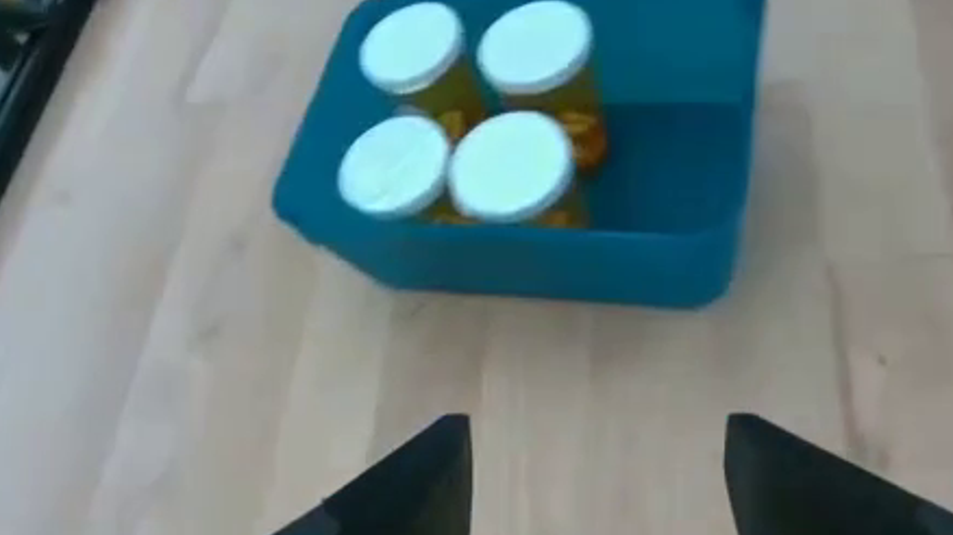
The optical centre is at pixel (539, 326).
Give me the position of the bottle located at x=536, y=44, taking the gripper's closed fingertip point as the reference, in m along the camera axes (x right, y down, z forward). (-0.011, -0.129, 0.164)
